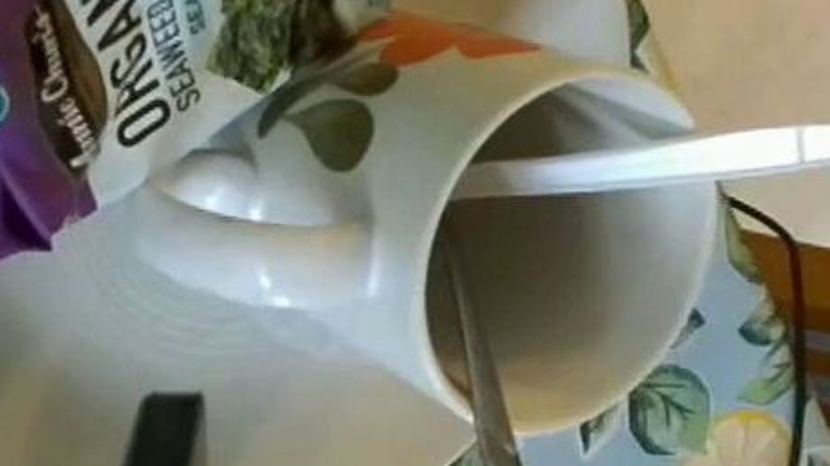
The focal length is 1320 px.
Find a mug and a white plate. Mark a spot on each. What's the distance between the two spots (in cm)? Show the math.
Mug: pixel (298, 183), depth ~ 29.9 cm
White plate: pixel (33, 342), depth ~ 32.5 cm
Offset in the image plane ~ 7.6 cm
Depth offset = 32.5 - 29.9 = 2.6 cm
Distance = sqrt(offset in the image plane**2 + depth offset**2) = sqrt(7.6**2 + 2.6**2) = 8.0 cm
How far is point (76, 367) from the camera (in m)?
0.335
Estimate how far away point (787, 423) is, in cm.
53.0
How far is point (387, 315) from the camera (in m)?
0.272
